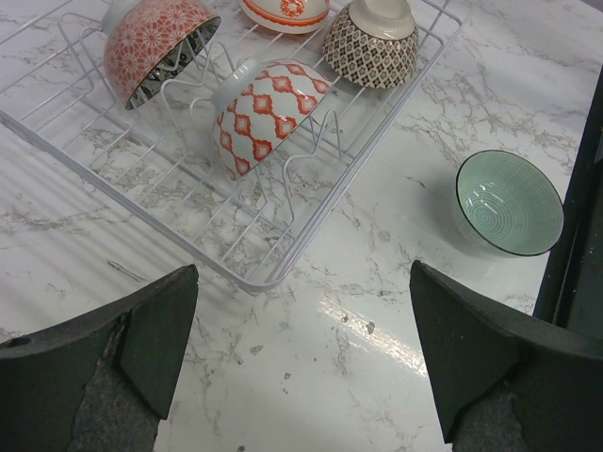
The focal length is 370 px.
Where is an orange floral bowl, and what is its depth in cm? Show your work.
Pixel: (285, 16)
Opposite edges: (250, 16), (326, 16)
Size in pixels = 326 - 250 = 76 px
Actual size ≈ 9.1 cm
Distance from the camera = focal length * actual size / size in pixels = 370 * 9.1 / 76 = 44.3 cm
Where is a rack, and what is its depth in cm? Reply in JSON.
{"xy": [147, 155], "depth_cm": 36.5}
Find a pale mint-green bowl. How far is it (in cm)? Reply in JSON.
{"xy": [507, 209], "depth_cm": 38.7}
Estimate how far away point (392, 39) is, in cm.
38.9
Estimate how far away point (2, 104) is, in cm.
36.1
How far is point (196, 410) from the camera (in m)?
0.285
